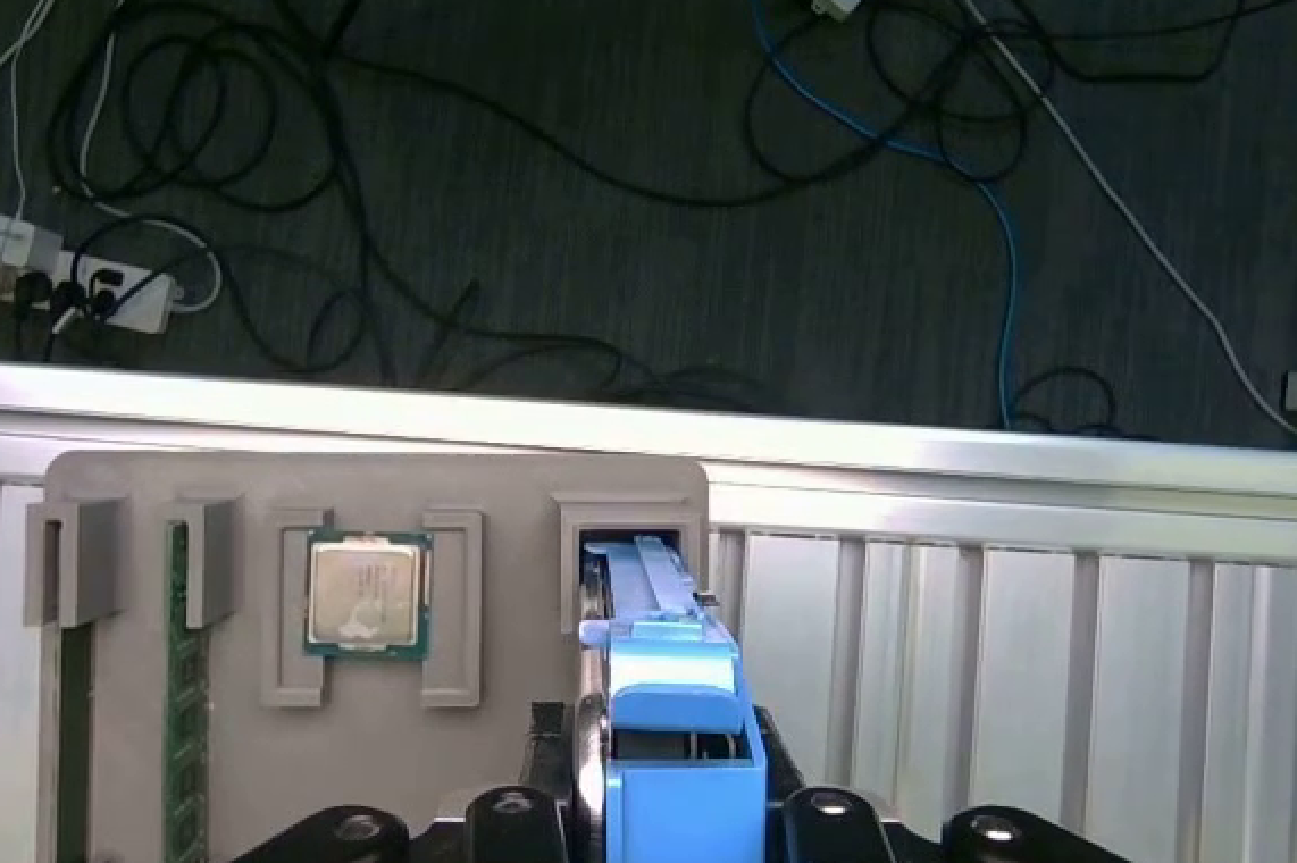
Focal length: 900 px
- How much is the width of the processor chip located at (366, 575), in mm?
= 35
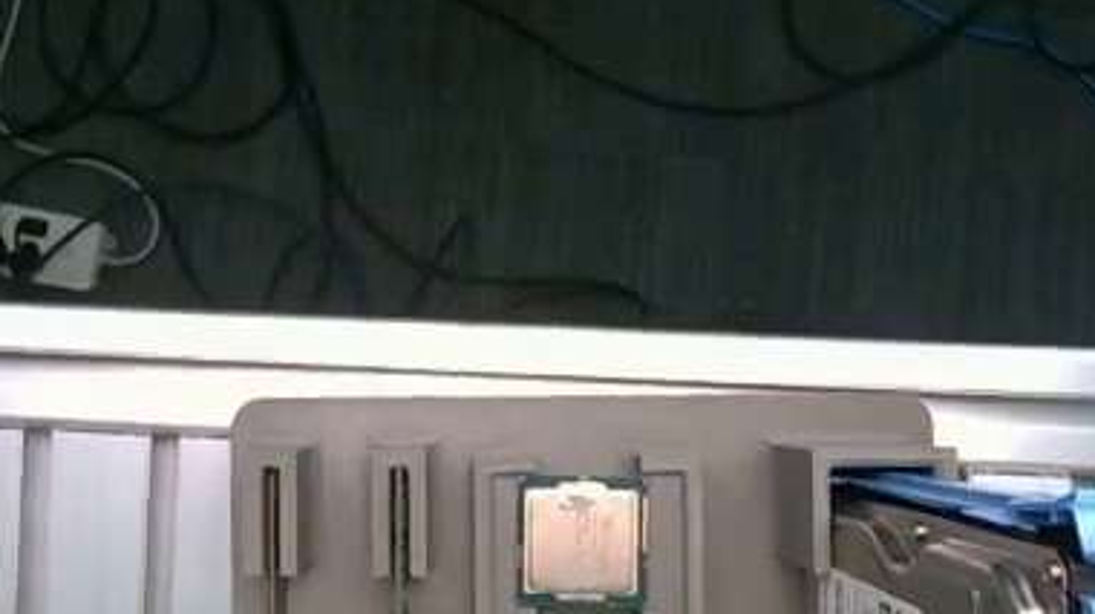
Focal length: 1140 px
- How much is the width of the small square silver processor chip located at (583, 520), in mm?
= 36
